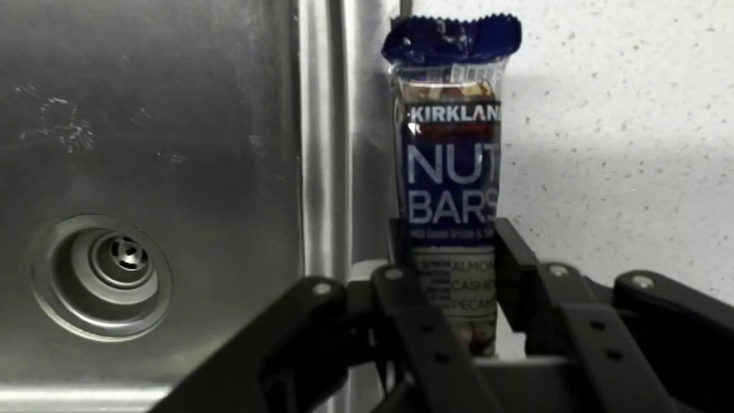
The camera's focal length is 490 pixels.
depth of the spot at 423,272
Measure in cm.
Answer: approximately 15.9 centimeters
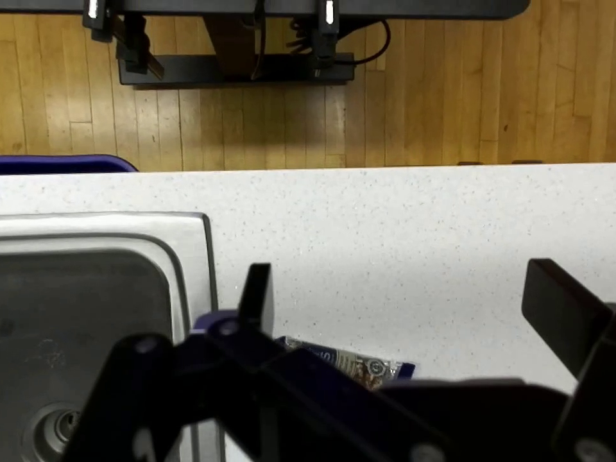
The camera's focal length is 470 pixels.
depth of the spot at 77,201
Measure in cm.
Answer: approximately 47.7 centimeters
